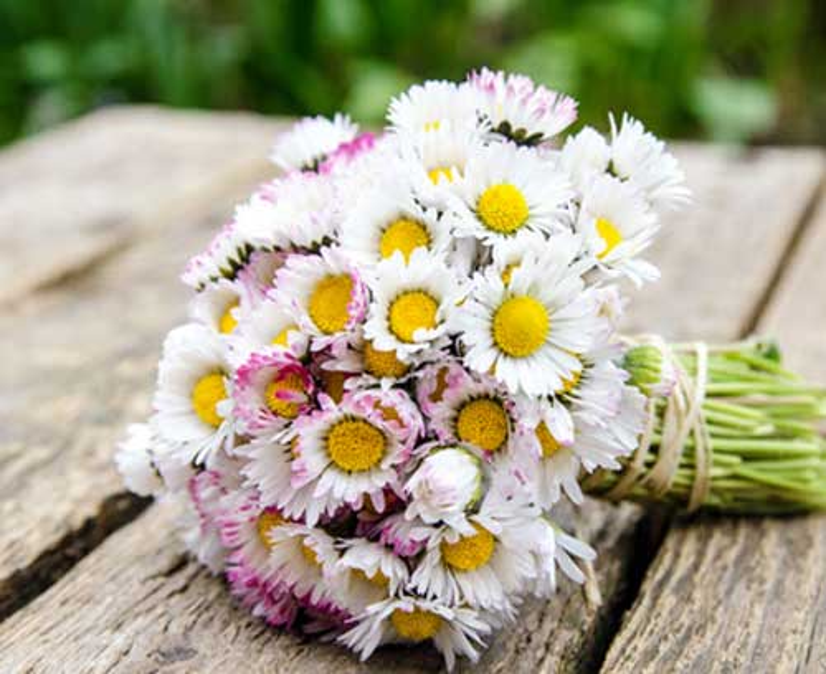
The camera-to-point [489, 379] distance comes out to 33 cm.
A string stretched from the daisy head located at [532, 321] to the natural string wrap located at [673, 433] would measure 6 cm.
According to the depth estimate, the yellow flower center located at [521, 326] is 32 cm from the camera.
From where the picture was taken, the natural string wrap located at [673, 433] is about 37 cm away.
